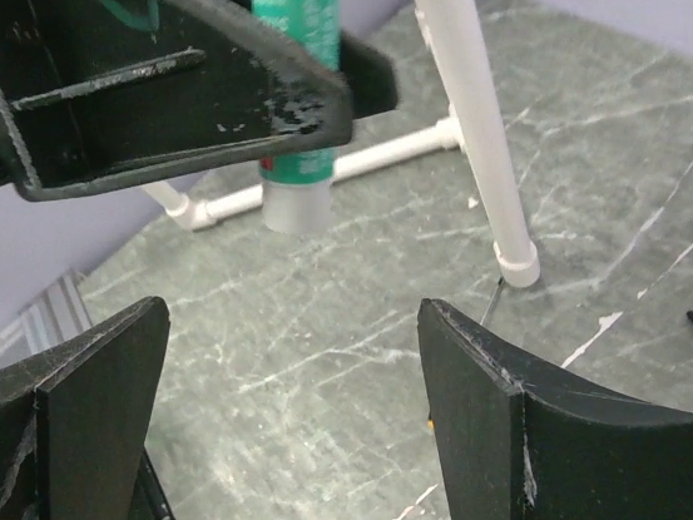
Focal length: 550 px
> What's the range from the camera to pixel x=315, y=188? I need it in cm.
13.4 cm
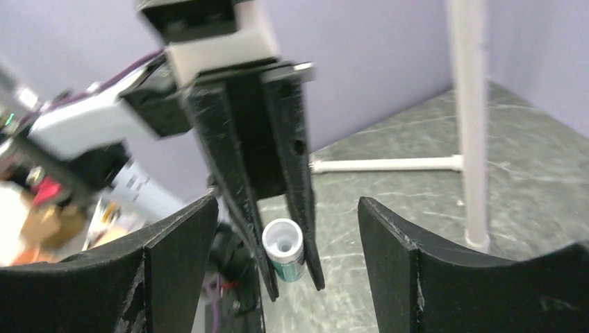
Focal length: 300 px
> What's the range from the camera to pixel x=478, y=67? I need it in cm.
26.9 cm
